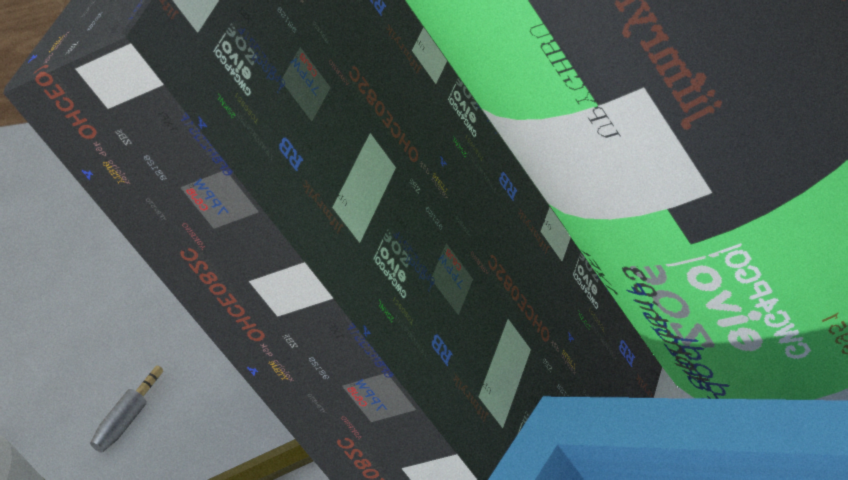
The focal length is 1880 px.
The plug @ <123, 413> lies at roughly 65.1 cm from the camera.
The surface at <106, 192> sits 39.0 cm from the camera.
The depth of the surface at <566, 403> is 37.3 cm.
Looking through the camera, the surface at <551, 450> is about 36.3 cm away.
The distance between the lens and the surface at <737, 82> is 34.9 cm.
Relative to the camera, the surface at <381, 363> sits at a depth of 40.0 cm.
